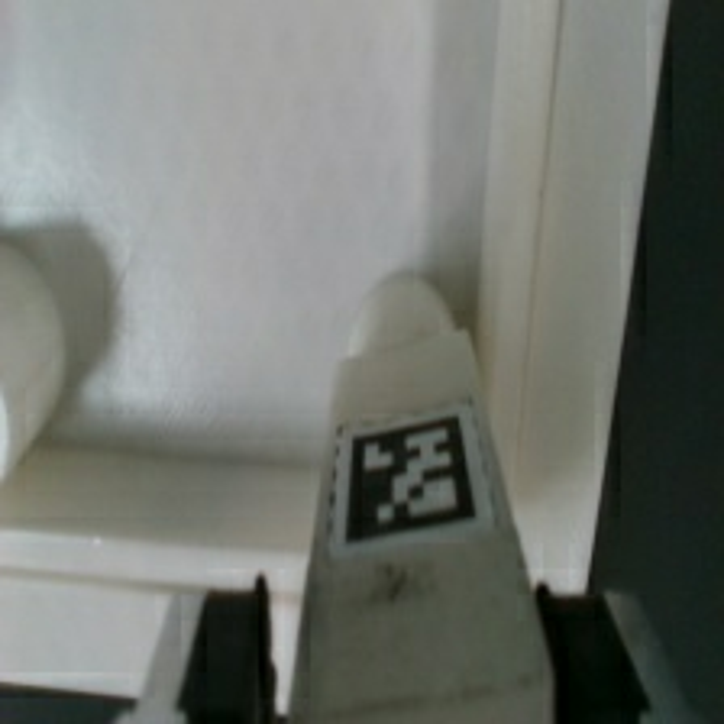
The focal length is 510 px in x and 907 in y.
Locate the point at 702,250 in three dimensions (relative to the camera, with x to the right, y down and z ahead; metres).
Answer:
(0.093, -0.016, 0.141)

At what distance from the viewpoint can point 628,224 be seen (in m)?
0.111

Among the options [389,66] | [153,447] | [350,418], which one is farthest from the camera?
[153,447]

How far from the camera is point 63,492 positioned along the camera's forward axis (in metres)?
0.146

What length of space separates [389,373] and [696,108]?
9.2cm

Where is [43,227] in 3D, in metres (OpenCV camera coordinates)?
(-0.091, -0.020, 0.143)

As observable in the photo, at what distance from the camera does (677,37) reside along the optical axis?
130 mm

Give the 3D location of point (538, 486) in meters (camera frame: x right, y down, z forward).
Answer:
(0.042, 0.018, 0.126)

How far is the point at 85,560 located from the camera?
0.139 m

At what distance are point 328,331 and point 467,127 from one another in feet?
0.163

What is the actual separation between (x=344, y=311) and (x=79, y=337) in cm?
7.8

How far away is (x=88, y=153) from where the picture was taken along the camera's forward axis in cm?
13.9

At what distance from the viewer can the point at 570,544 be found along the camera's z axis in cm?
12.9

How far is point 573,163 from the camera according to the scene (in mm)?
110

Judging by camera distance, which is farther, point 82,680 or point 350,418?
point 82,680

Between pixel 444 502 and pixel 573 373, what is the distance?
0.052m

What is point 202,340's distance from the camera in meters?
0.149

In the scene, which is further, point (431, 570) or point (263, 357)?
point (263, 357)

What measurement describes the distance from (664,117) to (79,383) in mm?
169

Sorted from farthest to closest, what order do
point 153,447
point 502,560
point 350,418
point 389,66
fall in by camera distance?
point 153,447 → point 389,66 → point 350,418 → point 502,560

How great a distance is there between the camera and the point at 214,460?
15.7 cm

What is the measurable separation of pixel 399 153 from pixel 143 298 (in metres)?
0.076

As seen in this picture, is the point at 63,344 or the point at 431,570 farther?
the point at 63,344
